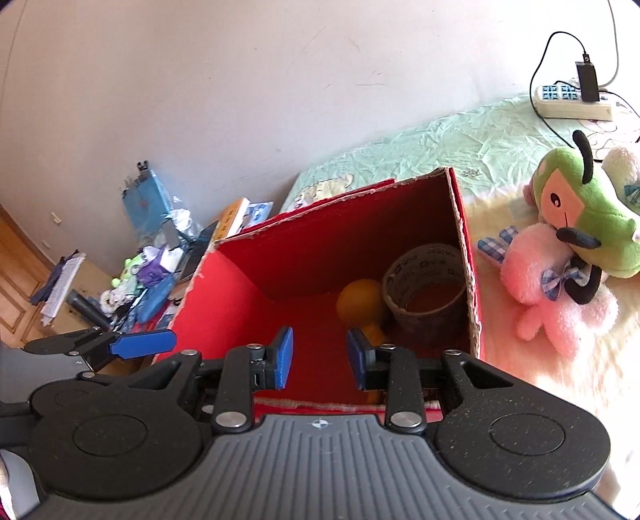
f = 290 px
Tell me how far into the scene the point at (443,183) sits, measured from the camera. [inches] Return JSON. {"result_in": 8.3}
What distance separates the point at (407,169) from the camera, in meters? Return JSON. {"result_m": 0.456}
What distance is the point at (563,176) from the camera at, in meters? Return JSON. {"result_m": 0.153}
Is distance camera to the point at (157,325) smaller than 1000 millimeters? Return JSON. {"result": true}
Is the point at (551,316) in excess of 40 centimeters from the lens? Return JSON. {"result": false}
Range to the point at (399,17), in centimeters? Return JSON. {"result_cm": 38.4}
